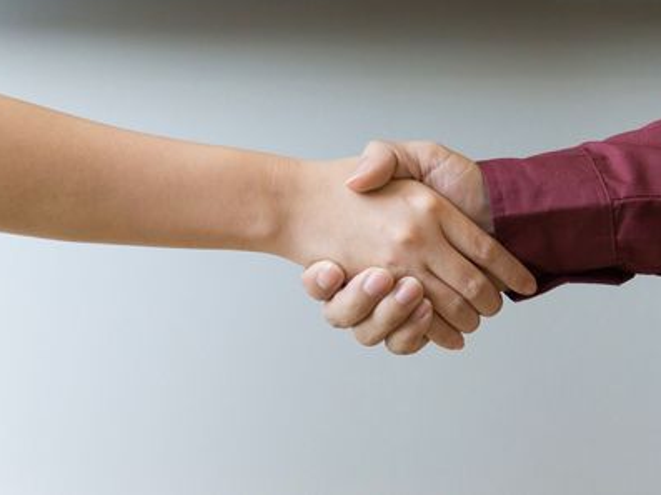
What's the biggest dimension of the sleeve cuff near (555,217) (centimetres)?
10.3 cm

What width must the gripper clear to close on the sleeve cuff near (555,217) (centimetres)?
7.1 cm

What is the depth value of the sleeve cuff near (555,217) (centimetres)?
84.1 cm

